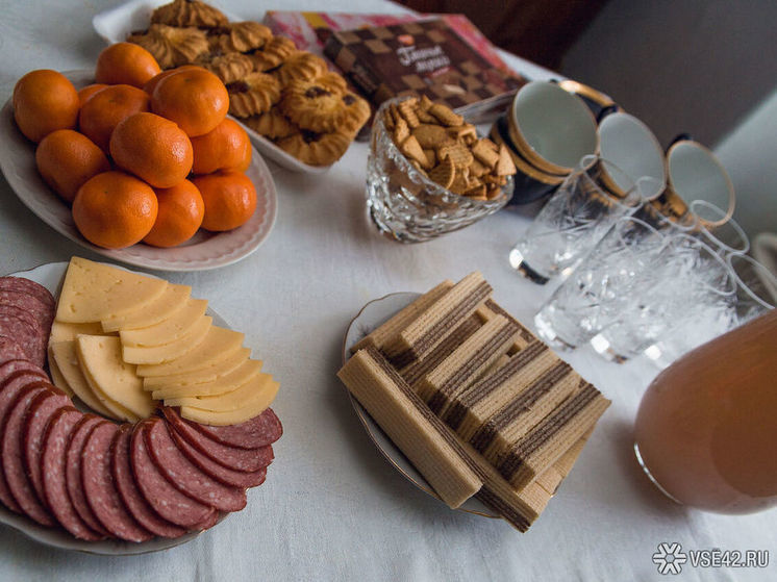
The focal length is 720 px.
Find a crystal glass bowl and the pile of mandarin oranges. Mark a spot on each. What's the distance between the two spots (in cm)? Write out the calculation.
Crystal glass bowl: at (416, 194), depth: about 52.6 cm
Pile of mandarin oranges: at (138, 149), depth: about 42.9 cm
Gap across the image: about 17.0 cm
Depth gap = 52.6 - 42.9 = 9.7 cm
Straight-line distance = sqrt(gap across the image^2 + depth gap^2) = sqrt(17.0^2 + 9.7^2) = 19.6 cm
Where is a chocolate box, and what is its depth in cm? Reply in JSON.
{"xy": [422, 67], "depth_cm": 69.7}
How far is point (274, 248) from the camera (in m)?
0.536
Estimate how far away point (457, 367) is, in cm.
45.7
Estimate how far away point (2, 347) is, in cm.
36.0
